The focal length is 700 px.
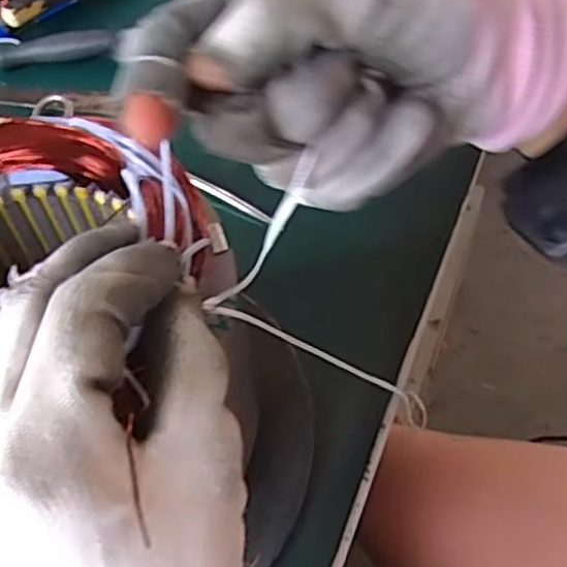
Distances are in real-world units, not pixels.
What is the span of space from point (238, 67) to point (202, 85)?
1.1 centimetres

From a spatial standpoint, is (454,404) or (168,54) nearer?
(168,54)

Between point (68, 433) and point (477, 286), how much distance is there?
102.8 cm

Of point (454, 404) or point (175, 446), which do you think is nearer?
point (175, 446)

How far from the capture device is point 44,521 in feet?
0.544

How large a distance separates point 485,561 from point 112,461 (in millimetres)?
436

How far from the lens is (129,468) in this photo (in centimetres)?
18.0

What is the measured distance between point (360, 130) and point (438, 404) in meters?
1.033

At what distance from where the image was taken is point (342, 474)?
1.193ft

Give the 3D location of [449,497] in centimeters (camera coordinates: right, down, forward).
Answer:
(12.9, 16.3, 57.8)

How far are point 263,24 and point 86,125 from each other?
115 mm

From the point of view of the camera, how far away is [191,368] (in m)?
0.202

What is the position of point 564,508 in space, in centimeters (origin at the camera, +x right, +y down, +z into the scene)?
(20.2, 15.8, 53.6)

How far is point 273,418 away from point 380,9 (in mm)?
227

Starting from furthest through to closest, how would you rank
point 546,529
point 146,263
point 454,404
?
point 454,404, point 546,529, point 146,263

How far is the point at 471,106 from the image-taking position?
217 mm

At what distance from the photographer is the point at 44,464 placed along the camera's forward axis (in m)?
0.165

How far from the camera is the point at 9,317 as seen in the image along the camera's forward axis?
0.612ft

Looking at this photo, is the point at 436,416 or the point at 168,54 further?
the point at 436,416

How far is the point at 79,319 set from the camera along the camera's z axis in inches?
6.98

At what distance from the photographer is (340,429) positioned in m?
0.369

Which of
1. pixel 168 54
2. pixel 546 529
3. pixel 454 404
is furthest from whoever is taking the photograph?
pixel 454 404

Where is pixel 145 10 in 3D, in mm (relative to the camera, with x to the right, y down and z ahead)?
(-126, -248, 600)
